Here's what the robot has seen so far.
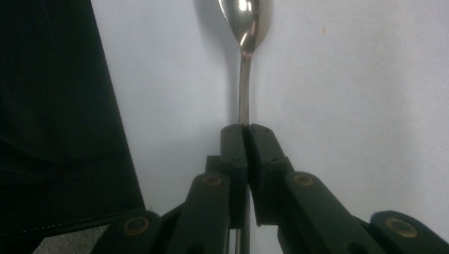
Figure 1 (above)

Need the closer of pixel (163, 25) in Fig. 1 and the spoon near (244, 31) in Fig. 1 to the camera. spoon near (244, 31) in Fig. 1
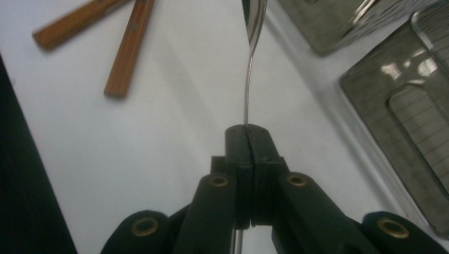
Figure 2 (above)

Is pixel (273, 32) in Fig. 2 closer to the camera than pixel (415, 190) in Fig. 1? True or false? false
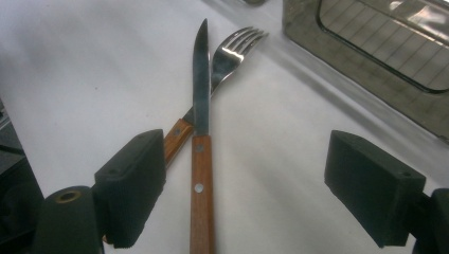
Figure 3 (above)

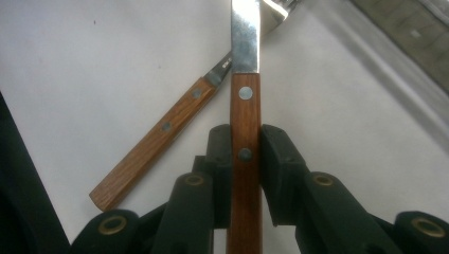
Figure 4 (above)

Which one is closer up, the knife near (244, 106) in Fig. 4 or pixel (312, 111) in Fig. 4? knife near (244, 106) in Fig. 4
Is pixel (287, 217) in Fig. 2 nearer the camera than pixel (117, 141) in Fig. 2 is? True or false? true
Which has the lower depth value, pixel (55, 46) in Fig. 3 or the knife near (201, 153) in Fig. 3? knife near (201, 153) in Fig. 3
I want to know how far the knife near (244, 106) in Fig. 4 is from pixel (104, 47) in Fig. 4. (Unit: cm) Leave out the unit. 13.2
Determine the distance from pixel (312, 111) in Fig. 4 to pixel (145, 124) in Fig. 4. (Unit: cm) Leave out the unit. 10.6
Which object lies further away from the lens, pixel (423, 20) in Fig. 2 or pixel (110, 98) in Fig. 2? pixel (110, 98) in Fig. 2
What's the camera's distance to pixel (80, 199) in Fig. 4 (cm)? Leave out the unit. 14.4
